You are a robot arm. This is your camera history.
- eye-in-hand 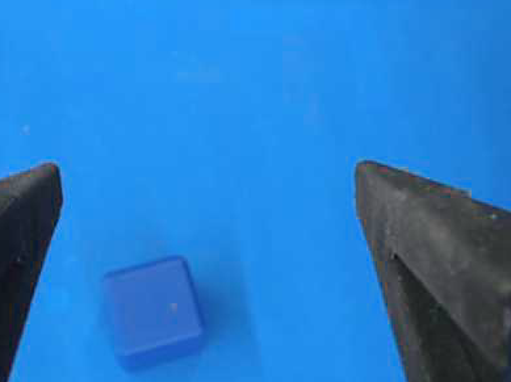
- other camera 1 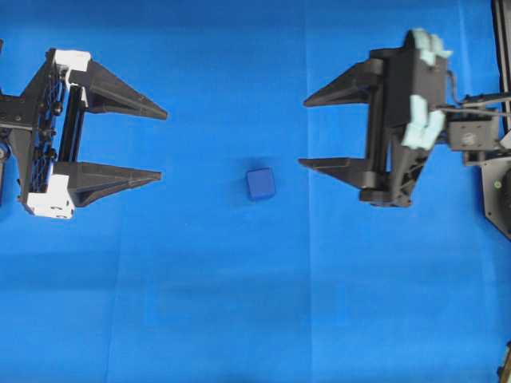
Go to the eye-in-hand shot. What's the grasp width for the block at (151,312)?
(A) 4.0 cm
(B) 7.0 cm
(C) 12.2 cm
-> A
